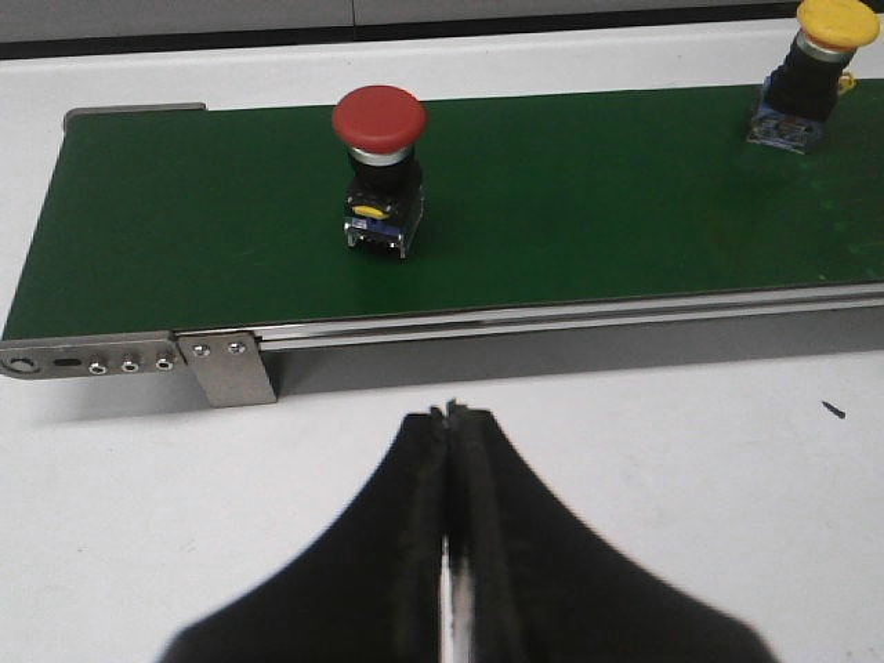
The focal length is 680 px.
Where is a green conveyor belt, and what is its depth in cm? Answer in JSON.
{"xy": [188, 220], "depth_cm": 34.4}
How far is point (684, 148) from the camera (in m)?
0.380
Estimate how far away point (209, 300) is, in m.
0.315
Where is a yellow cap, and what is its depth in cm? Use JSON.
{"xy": [836, 24], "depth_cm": 32.2}
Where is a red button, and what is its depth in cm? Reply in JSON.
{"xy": [379, 118], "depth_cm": 27.9}
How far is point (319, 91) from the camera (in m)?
0.507
